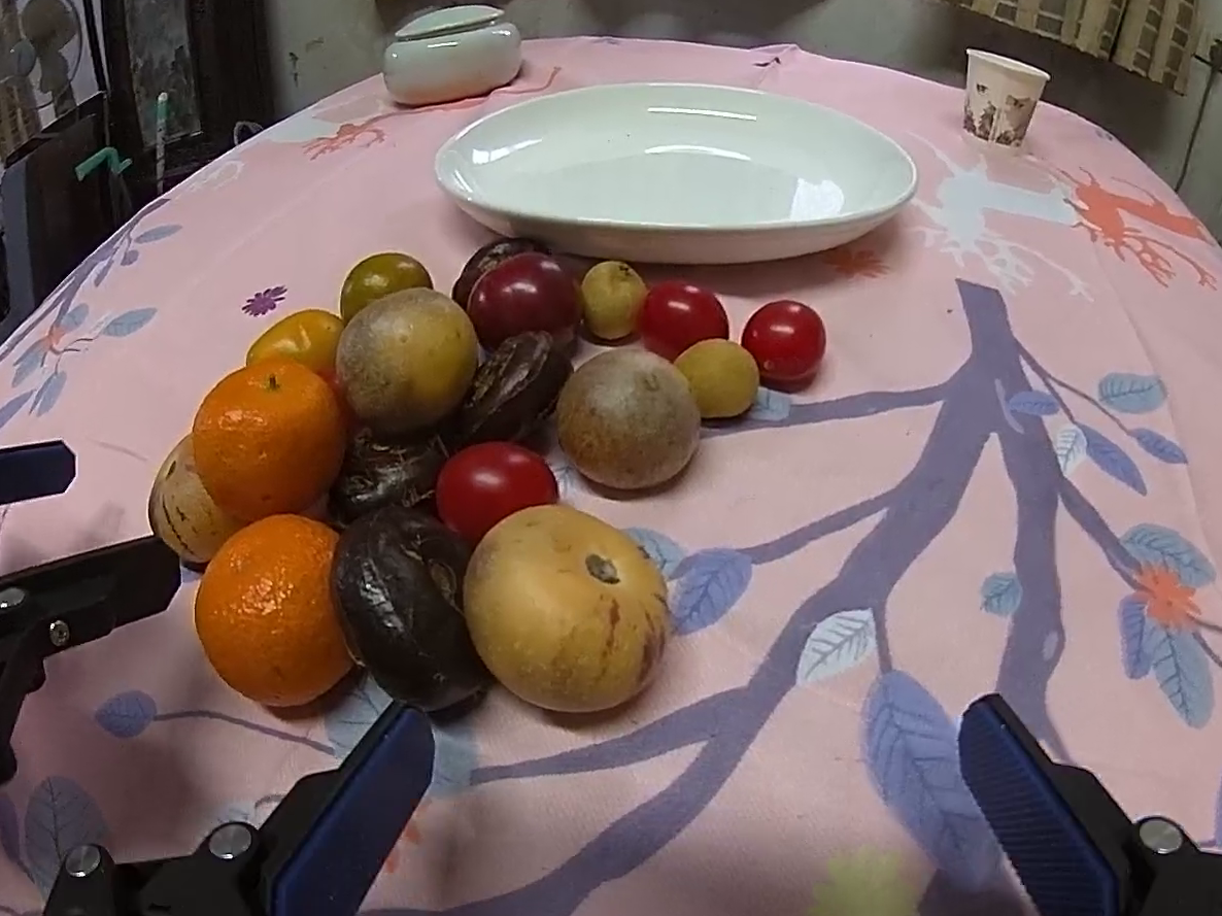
The striped pale melon-like fruit at [566, 609] — how wide is it in reality, in inches? Answer: 1.7 inches
Guess how far the pale green lidded jar at [452, 55] is from the lens. Report lengths in inches. Answer: 16.7 inches
Ranking the striped pale melon-like fruit at [566, 609] and the paper cup at [1004, 99] by distance from the camera, which comes out farther? Answer: The paper cup
